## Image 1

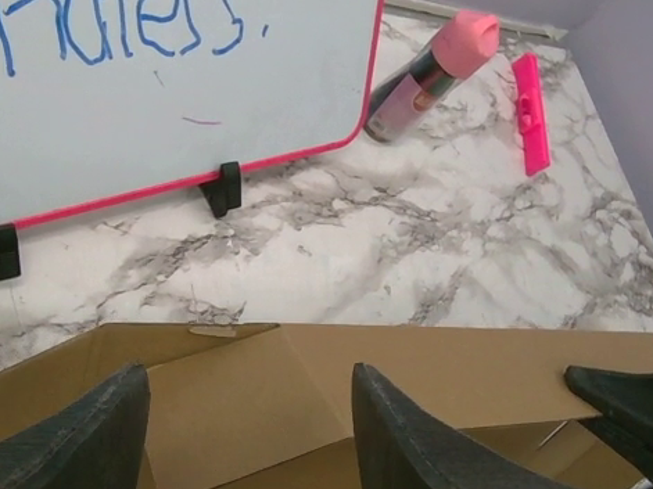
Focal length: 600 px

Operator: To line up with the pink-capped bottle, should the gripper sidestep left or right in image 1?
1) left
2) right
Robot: 2) right
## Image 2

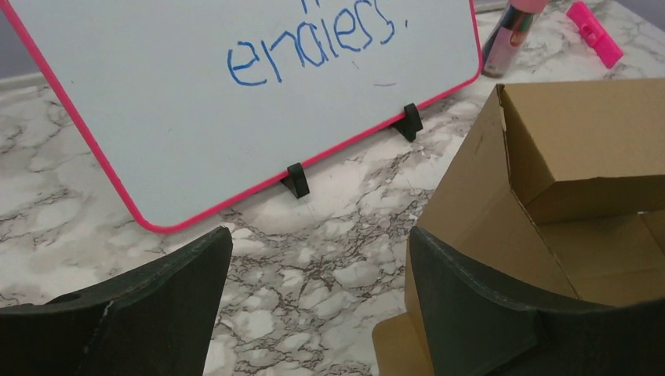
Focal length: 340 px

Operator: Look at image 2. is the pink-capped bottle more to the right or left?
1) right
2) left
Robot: 1) right
